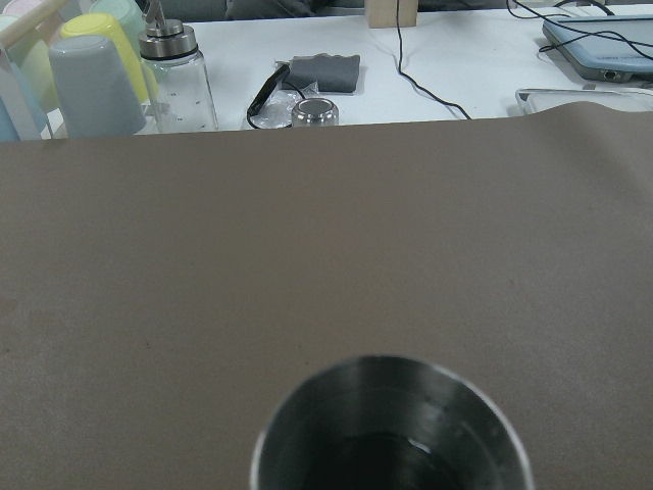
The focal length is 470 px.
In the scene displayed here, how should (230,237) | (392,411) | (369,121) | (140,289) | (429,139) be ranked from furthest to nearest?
(369,121)
(429,139)
(230,237)
(140,289)
(392,411)

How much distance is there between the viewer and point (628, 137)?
38.4cm

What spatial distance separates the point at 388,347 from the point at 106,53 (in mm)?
370

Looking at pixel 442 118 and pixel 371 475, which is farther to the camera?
pixel 442 118

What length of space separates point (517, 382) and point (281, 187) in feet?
0.675

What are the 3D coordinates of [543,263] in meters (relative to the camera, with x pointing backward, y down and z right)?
(-0.281, 0.010, 0.128)

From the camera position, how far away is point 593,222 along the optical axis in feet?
1.012

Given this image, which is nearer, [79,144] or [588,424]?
[588,424]

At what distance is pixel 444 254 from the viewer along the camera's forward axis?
289mm

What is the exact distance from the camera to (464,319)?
9.90 inches

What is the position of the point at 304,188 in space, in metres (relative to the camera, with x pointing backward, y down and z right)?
(-0.346, -0.043, -0.016)

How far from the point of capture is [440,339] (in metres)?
0.242

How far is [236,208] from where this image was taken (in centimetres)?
33.0

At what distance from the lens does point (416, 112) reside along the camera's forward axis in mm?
659

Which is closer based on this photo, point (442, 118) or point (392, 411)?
point (392, 411)

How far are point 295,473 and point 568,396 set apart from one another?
163 mm

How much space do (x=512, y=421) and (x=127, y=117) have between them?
16.55 inches

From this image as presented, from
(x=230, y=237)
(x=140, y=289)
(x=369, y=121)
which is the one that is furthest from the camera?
(x=369, y=121)

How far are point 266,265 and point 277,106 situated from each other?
427 mm

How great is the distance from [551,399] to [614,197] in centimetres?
18.1

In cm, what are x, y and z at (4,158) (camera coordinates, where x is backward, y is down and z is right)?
(-38.9, -7.3, -26.5)

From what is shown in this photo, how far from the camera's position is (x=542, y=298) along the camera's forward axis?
260 mm

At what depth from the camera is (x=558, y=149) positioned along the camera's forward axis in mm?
374
